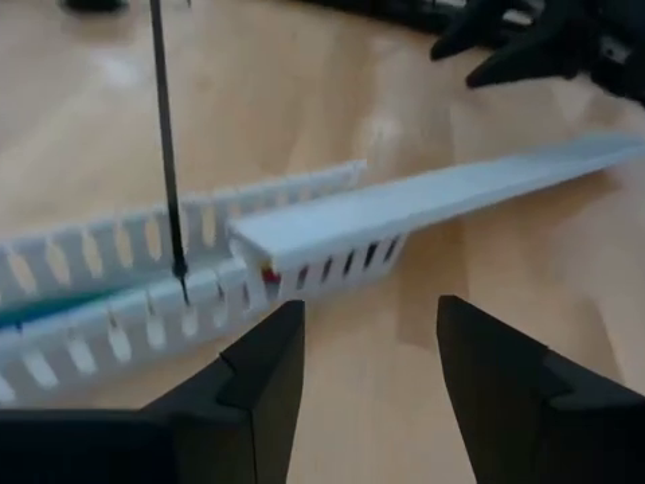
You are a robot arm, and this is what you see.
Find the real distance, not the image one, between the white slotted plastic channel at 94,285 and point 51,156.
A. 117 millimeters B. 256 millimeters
A
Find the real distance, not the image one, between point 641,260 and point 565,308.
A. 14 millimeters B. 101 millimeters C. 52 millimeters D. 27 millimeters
B
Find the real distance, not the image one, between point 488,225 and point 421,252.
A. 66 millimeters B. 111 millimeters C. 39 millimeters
A
